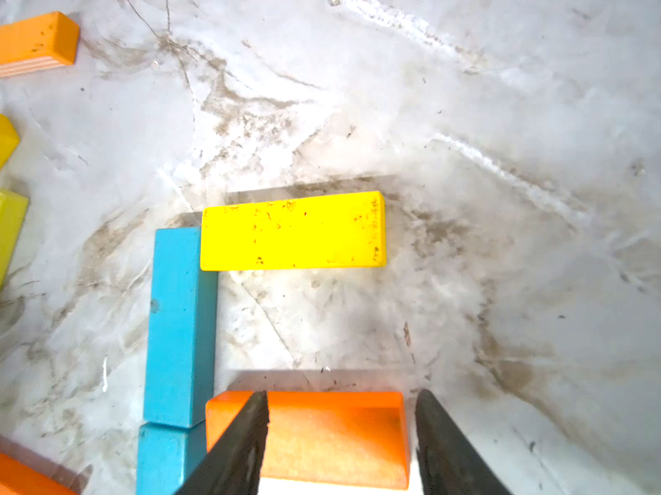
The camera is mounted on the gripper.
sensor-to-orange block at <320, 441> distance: 4.5 inches
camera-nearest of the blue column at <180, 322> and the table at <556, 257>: The table
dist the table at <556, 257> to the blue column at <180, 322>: 6.6 inches
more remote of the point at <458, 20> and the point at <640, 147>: The point at <458, 20>
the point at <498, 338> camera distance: 4.3 inches
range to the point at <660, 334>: 3.7 inches
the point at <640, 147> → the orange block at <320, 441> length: 6.4 inches
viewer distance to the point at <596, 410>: 3.9 inches
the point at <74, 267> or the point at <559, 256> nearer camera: The point at <559, 256>
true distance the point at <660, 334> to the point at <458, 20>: 5.6 inches
